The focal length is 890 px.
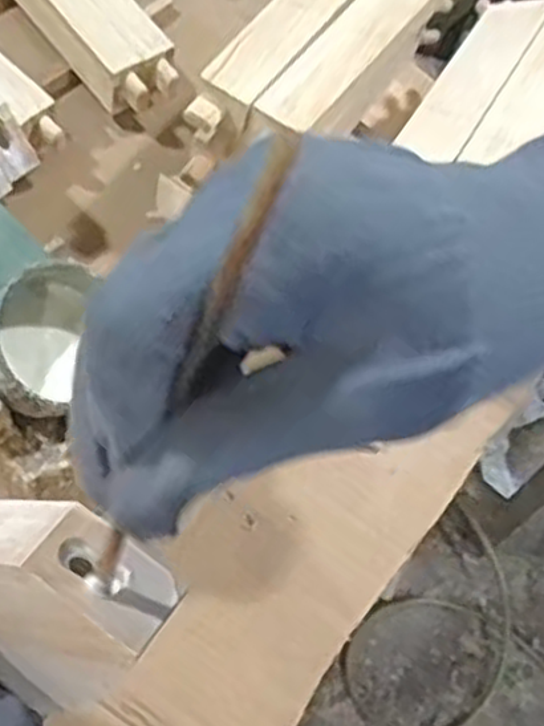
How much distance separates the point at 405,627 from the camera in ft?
4.617

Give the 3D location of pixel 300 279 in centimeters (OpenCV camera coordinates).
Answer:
(0.4, -1.4, 17.4)

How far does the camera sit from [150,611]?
0.266 m

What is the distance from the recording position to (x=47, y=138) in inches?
29.87

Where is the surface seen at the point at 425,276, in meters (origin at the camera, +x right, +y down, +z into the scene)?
(0.028, -0.015, 0.180)

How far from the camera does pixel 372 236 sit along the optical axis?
0.584 ft

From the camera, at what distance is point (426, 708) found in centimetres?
133.3

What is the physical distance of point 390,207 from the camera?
182 mm

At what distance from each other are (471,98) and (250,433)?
61.0cm

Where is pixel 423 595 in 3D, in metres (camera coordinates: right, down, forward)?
(0.240, 0.374, 1.434)

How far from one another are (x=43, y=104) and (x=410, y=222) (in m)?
0.632

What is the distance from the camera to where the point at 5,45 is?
2.899 feet

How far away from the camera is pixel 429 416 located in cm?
19.6

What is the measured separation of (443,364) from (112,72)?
67.5 cm

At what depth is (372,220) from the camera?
0.588 feet
